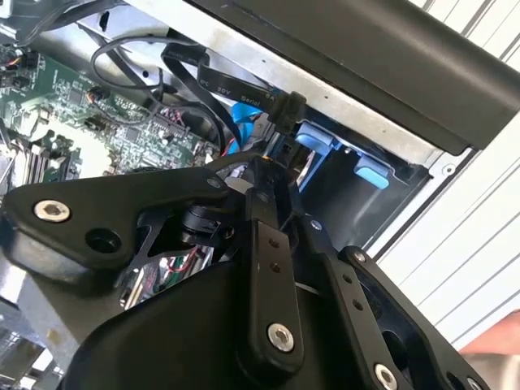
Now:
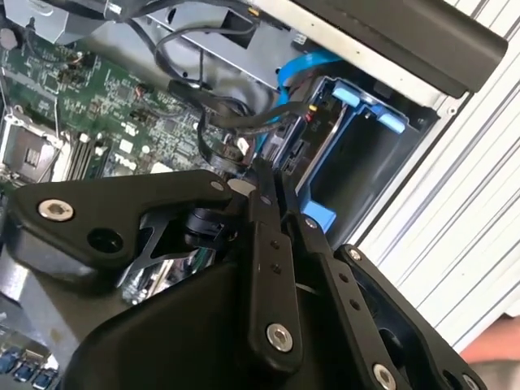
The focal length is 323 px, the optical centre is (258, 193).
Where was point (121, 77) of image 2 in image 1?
[71, 79]
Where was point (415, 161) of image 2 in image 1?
[400, 224]
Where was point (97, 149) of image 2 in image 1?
[53, 162]
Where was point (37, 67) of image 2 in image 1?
out of view
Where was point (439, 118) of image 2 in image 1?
[431, 177]
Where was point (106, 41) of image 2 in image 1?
[49, 34]
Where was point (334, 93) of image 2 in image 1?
[298, 139]
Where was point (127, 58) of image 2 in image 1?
[76, 56]
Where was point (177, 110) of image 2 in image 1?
[139, 117]
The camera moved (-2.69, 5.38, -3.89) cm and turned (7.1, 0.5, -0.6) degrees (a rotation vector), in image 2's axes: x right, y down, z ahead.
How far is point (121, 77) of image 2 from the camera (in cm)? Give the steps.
Same point in image 1: (71, 79)
Lens distortion: small
Without the rotation = (71, 79) rotated by (-7.1, -0.5, 0.6) degrees = (75, 120)
Shift in x = 75 − 121 = -46 px
Pixels from centre = 75 − 258 = -183 px
Depth = (focal length × move right − pixels from centre × move ahead) ÷ shift = (323 × (-2.69) − (-183) × (-3.89)) ÷ (-46) = (-868.87 − 711.87) ÷ (-46) = -1580.74 ÷ (-46) = 34.4 cm
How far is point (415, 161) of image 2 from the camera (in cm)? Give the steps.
Same point in image 1: (400, 224)
Lens distortion: small
Without the rotation = (400, 224) rotated by (-7.1, -0.5, 0.6) degrees = (399, 266)
Shift in y = 266 − 161 = 105 px
Pixels from centre = 266 − 193 = 73 px
Depth = (focal length × move down − pixels from centre × move ahead) ÷ shift = (323 × 5.38 − 73 × (-3.89)) ÷ 105 = (1737.74 − (-283.97)) ÷ 105 = 2021.71 ÷ 105 = 19.3 cm
